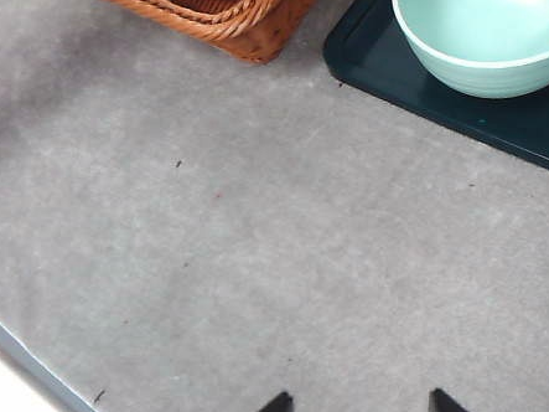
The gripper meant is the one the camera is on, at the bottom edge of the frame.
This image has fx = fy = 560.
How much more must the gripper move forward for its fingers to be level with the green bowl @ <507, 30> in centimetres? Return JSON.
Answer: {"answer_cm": 28.0}
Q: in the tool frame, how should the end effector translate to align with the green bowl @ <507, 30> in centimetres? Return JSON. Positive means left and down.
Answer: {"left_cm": -9.3, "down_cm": -8.8}
